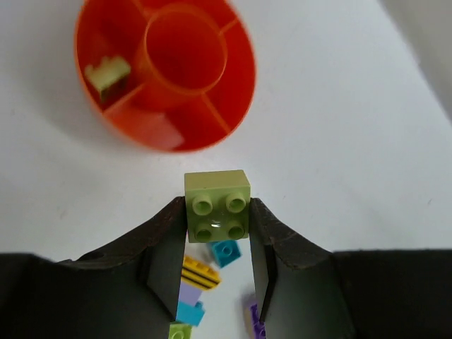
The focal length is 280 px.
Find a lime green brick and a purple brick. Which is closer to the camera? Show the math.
Lime green brick: pixel (217, 195), depth ≈ 13.4 cm
Purple brick: pixel (188, 293), depth ≈ 29.9 cm
Compare the depths: 13.4 < 29.9
Closer to the camera: lime green brick
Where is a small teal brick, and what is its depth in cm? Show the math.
Pixel: (224, 251)
Edges: (214, 256), (237, 245)
Span in pixels = √((237 − 214)² + (256 − 245)²) = 25 px
True span ≈ 3.2 cm
Depth = focal length × true span ÷ span in pixels = 280 × 3.2 ÷ 25 = 35.8 cm
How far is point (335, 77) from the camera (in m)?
0.43
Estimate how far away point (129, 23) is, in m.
0.24
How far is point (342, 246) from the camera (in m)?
0.45
